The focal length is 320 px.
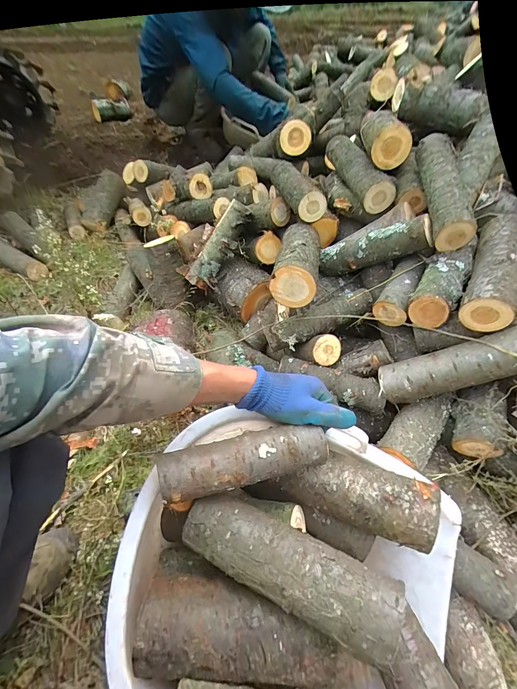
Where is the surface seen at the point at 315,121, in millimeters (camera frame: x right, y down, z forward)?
(175, -688, 978)

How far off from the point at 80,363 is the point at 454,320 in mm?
514

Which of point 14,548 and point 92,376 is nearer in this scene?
point 92,376

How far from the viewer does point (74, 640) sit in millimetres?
446

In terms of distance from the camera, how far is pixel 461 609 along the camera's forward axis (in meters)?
0.44

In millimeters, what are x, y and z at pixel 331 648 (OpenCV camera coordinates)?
(76, 319, 333)

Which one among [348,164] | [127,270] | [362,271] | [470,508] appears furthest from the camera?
[127,270]

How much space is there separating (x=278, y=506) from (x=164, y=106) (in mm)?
1859

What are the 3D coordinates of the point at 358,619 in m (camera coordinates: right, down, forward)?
(0.093, 0.255, 0.294)

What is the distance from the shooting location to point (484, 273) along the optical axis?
0.46 metres

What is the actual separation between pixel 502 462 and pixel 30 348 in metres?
0.67

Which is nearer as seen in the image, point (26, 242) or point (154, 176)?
point (26, 242)

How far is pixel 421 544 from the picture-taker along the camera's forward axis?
0.37m

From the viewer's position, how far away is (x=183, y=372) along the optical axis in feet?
1.12

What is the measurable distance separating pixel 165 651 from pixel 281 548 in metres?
0.16

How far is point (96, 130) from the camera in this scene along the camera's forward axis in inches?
61.78

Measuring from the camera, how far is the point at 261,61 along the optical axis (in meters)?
1.89

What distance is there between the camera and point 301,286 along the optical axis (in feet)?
1.76

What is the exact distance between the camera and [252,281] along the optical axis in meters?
0.76

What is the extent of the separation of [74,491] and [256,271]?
0.61 metres

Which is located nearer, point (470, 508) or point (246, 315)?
point (470, 508)

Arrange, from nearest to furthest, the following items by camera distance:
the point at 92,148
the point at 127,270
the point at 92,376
the point at 92,376 → the point at 127,270 → the point at 92,148

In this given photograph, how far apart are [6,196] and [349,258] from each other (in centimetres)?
103.0
